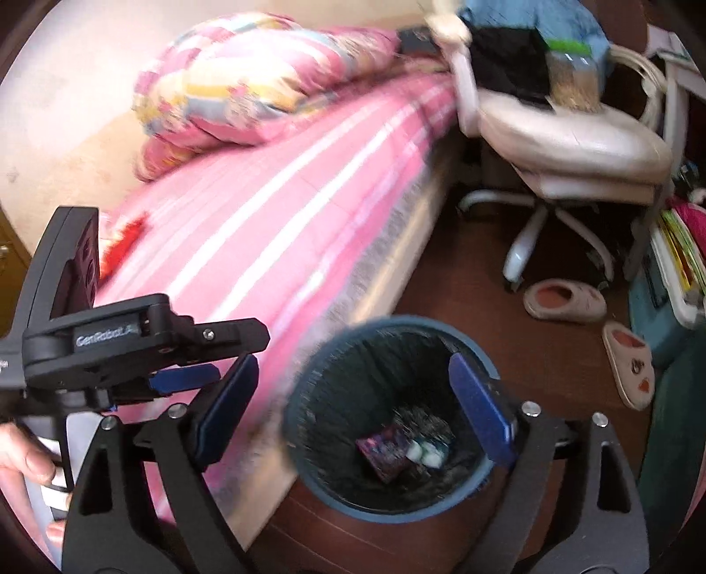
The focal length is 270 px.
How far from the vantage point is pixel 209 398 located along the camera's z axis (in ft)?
0.23

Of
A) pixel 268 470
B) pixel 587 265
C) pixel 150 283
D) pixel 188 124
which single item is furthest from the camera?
pixel 587 265

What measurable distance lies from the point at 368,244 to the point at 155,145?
0.94m

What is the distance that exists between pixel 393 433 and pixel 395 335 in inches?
9.49

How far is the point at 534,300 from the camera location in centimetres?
59.8

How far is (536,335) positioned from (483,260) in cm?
29.0

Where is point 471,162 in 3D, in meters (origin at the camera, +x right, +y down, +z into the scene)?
(0.503, -0.520, 1.007)

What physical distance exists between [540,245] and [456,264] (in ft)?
1.00

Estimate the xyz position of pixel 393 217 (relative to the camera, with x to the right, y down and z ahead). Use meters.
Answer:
(0.073, -0.125, 0.499)

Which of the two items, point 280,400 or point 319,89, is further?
point 319,89

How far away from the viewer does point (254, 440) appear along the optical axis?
287mm

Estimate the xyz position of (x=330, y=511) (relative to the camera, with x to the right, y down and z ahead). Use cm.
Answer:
(-5.0, 48.2, 42.5)

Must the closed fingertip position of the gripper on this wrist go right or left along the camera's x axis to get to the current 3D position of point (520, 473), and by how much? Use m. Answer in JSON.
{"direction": "right", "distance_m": 0.036}

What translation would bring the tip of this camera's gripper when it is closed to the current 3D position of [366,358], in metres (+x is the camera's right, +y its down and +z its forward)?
(0.017, 0.077, 0.277)

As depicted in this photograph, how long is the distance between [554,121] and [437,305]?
0.53 metres

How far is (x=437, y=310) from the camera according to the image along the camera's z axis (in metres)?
0.70

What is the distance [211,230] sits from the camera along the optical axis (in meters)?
0.30

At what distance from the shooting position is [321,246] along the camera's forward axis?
0.35 meters

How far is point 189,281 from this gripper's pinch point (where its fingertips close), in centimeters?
23.3

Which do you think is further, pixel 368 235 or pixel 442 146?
pixel 442 146

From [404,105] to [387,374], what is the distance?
1.869 feet

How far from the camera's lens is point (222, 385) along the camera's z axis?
7.9 cm

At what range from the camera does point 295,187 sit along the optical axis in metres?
0.36

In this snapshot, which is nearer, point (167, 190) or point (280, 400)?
point (280, 400)

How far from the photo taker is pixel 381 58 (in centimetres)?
68.1

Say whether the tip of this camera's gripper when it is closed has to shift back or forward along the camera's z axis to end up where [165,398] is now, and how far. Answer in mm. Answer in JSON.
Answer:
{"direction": "forward", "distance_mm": 76}

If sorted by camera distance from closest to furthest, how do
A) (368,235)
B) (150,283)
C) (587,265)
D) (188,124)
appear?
1. (150,283)
2. (368,235)
3. (188,124)
4. (587,265)
